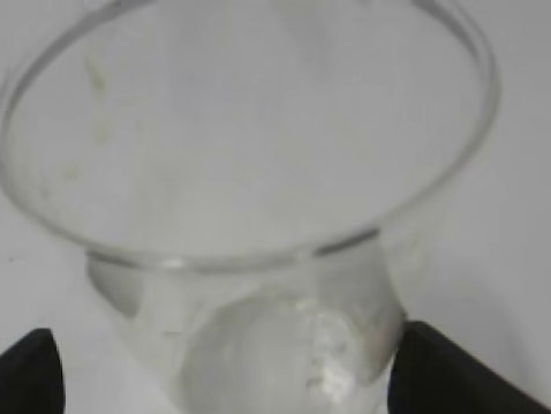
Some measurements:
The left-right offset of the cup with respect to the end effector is one centimetre right.
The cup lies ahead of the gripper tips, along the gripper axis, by seven centimetres.
